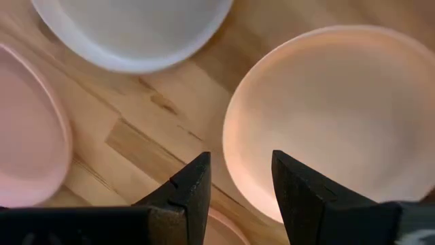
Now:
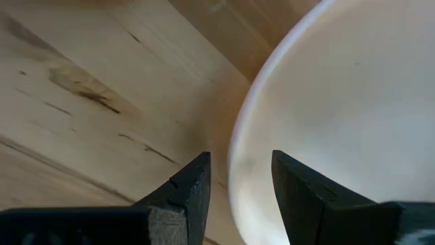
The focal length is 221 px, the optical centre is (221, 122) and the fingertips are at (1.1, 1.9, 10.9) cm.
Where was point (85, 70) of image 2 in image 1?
[164, 97]
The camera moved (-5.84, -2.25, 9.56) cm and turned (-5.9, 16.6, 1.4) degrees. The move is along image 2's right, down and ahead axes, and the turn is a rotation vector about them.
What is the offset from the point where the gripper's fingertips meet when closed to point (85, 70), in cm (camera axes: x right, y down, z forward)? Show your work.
Match in image 1: (164, 97)
Lens distortion: small
Without the rotation = (164, 97) rotated by (5.9, -16.6, -1.4) degrees = (85, 71)
Parallax in y = 71 - 70 = 1 px, too small to triangulate
Depth ~ 9.2 cm
Right of the camera = (x - centre x) * depth / focal length = (85 - 221) * 9.2 / 221 = -5.7 cm
Down from the camera = (y - centre y) * depth / focal length = (70 - 122) * 9.2 / 221 = -2.2 cm
From the fingertips = (right, down, depth) - fingertips = (-5.7, -2.2, 9.2) - (1.1, 1.9, 10.9) = (-6.8, -4.1, -1.7) cm
Between the fingers? no
